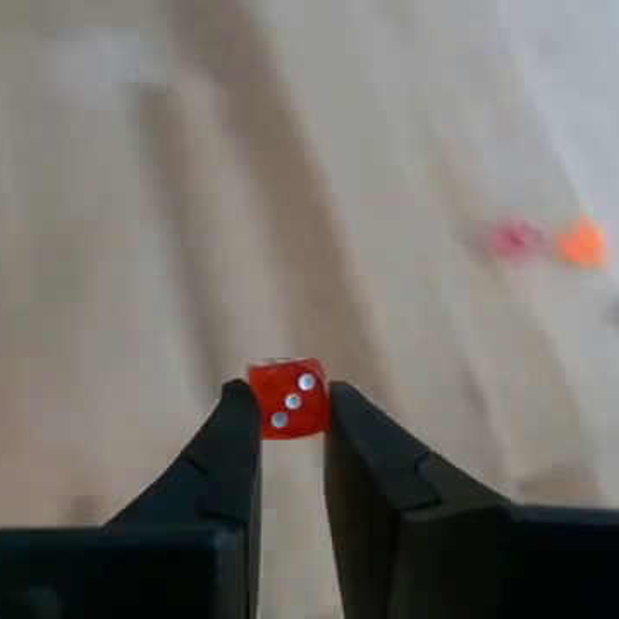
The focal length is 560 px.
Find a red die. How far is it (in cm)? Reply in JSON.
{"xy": [288, 384], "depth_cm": 10.0}
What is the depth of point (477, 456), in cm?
25.7
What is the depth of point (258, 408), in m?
0.094
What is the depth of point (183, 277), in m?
0.274
